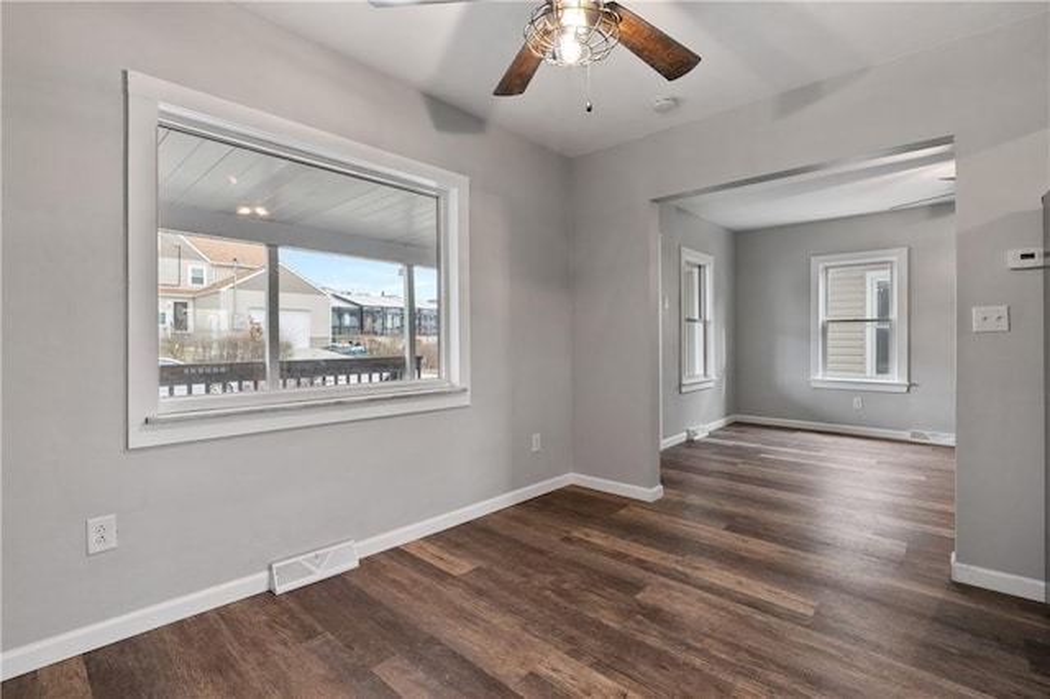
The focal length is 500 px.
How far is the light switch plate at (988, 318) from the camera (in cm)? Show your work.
Edges: (971, 318), (1009, 318)
Real span ≈ 17.2 cm
Span in pixels = 1009 − 971 = 38 px
Distance from the camera = focal length × real span / span in pixels = 500 × 17.2 / 38 = 226.3 cm
